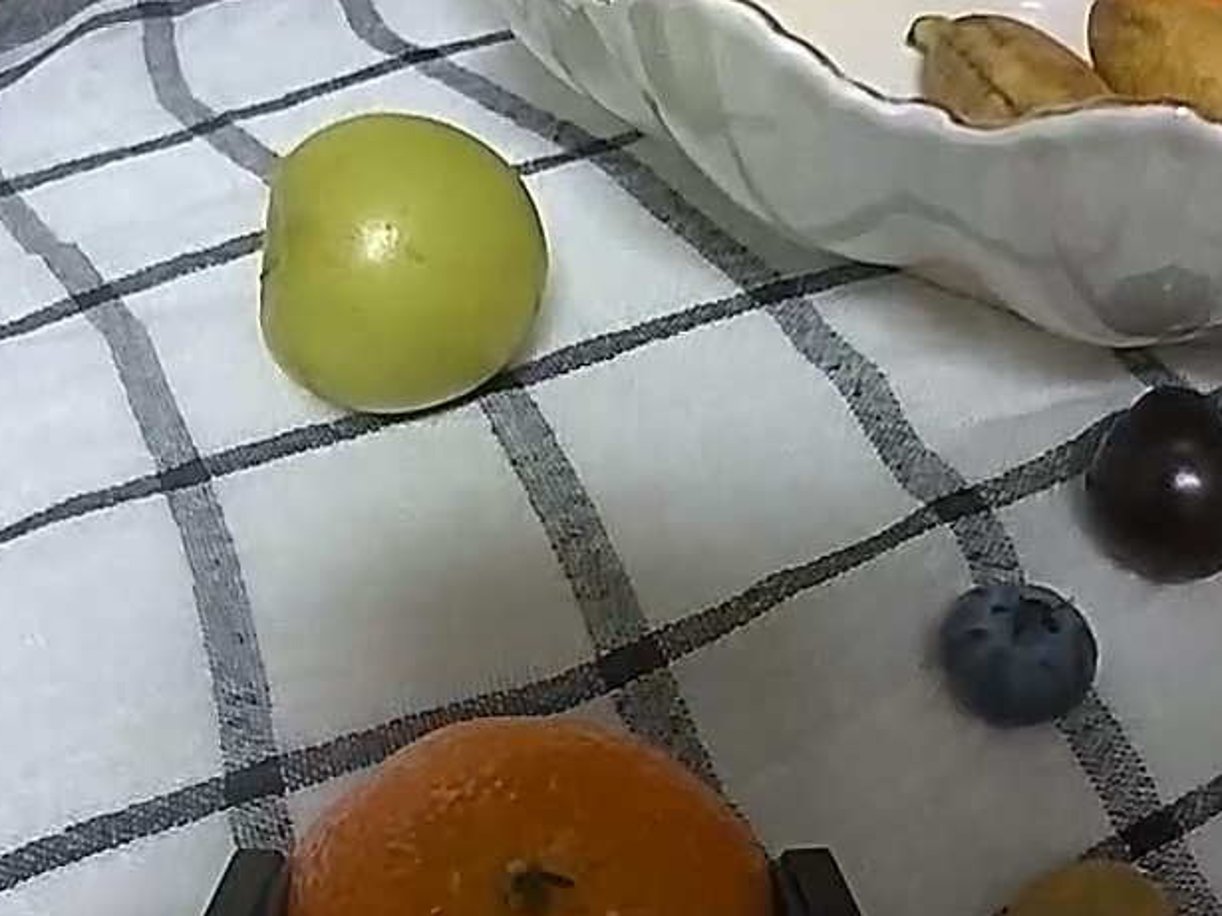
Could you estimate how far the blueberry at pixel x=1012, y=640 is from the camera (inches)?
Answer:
6.0 in
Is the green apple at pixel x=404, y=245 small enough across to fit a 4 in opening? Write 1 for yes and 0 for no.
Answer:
1
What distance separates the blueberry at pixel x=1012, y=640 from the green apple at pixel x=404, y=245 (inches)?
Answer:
4.1 in
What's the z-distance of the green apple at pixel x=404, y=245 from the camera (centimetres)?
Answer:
17.7 cm
